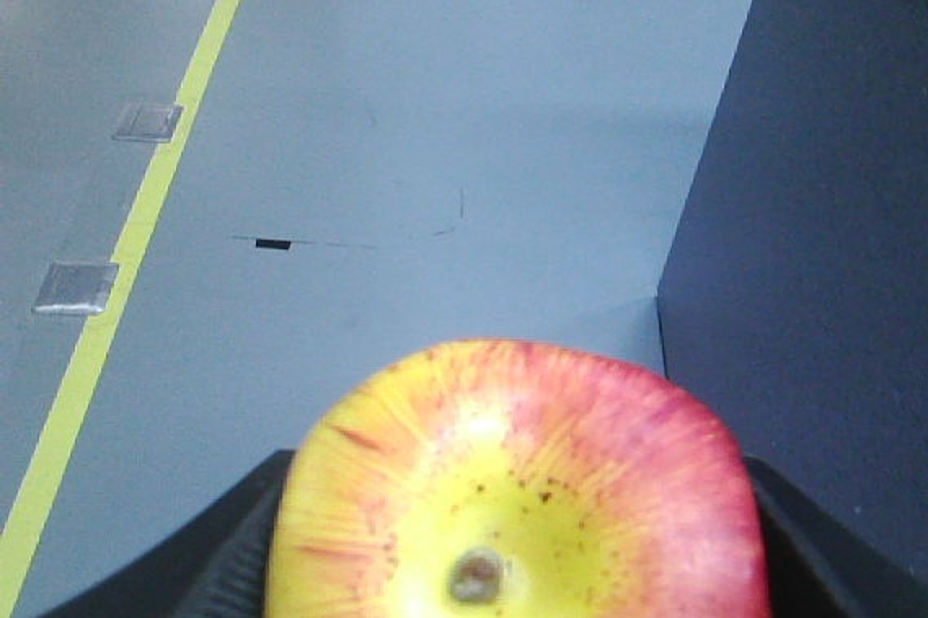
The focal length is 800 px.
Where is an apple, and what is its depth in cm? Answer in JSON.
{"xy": [516, 540], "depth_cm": 10.5}
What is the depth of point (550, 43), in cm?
195.9
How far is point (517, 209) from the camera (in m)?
1.614
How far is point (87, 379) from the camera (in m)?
1.323
